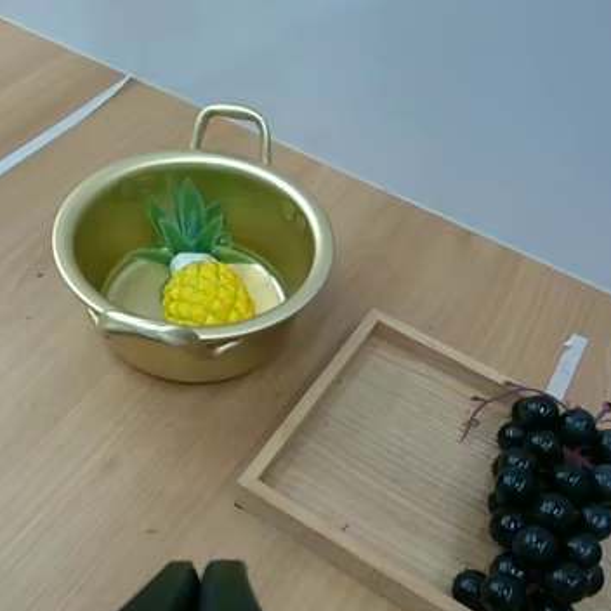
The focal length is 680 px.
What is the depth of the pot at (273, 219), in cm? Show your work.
Physical span: about 16.0 cm
Edges: (136, 156), (267, 360)
Apparent span = sqrt((267 - 136)^2 + (360 - 156)^2) = 242 px
Distance = focal length * physical span / apparent span = 680 * 16.0 / 242 = 45.0 cm
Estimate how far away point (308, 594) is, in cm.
35.4
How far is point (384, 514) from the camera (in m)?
0.375
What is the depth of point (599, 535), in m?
0.337
